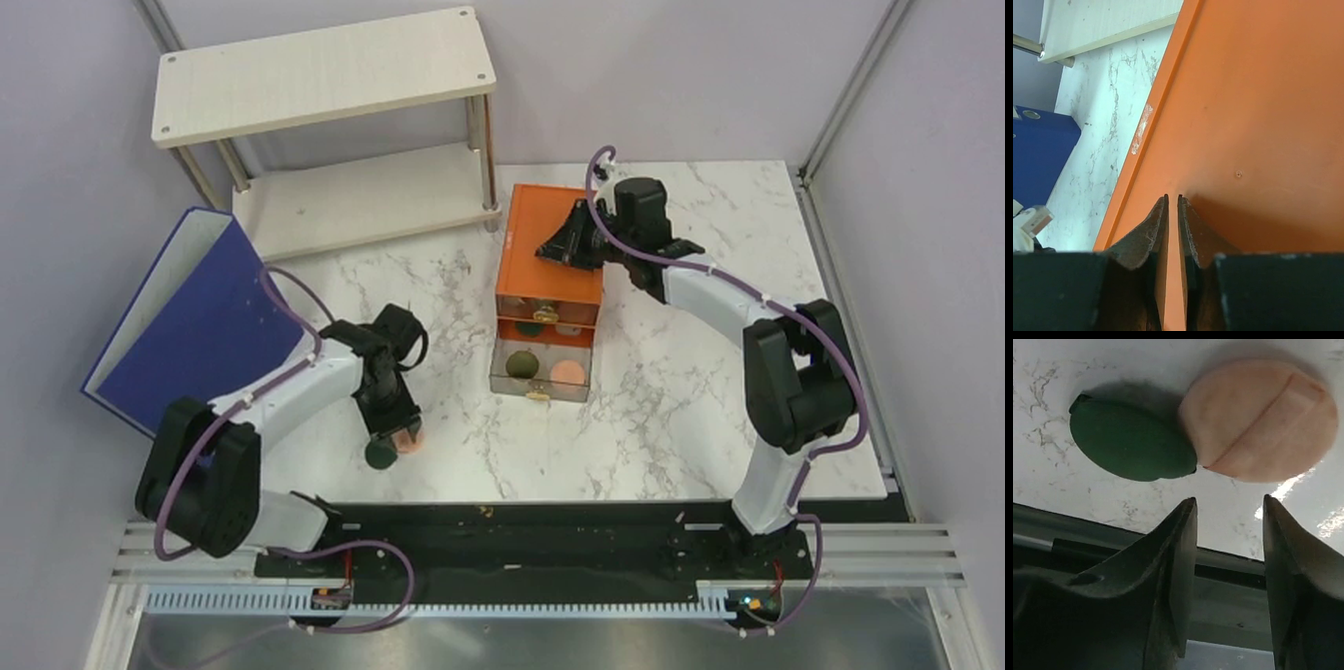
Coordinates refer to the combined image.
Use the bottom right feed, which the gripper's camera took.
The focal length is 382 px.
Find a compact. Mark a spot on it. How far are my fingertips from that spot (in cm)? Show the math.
Where the fingertips would meet: pixel (1228, 507), depth ≈ 14.9 cm
Compact: pixel (1130, 437), depth ≈ 14.7 cm
Ahead = object depth − fingertip depth = 14.7 − 14.9 = -0.2 cm
Right of the fingertips ≈ -3.8 cm
Down from the fingertips ≈ -2.7 cm
Total distance = √(ahead² + right² + down²) = √((-0.2)² + (-3.8)² + (-2.7)²) = 4.7 cm
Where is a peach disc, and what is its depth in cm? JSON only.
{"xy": [1259, 420], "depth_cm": 13.4}
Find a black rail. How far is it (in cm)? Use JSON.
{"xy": [1033, 536], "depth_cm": 21.9}
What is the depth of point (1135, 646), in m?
0.058
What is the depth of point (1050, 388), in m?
0.141
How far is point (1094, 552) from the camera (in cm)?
22.6
